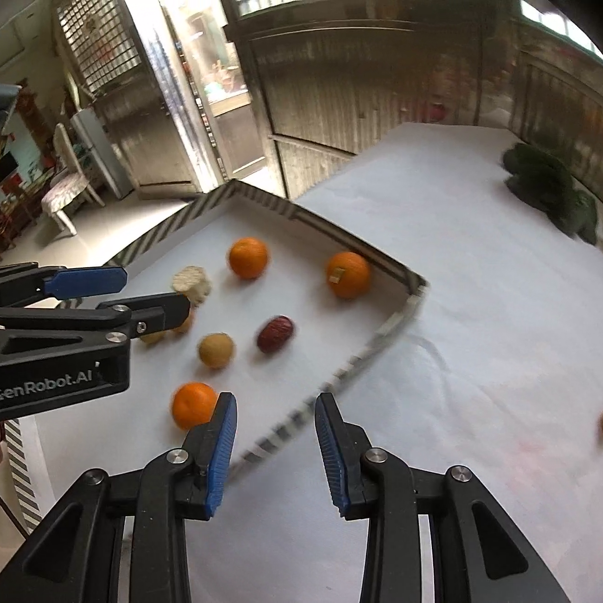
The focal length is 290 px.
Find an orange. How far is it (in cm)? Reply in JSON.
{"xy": [249, 254], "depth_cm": 20.8}
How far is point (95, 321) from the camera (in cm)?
8.6
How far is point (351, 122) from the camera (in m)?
0.623
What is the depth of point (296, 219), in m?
0.225
